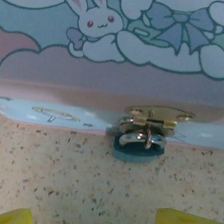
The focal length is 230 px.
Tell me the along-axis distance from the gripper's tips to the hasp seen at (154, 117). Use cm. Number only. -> 0.8
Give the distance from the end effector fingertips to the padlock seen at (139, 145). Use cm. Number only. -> 3.9
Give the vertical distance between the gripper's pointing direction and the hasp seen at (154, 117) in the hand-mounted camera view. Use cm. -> up by 4.1
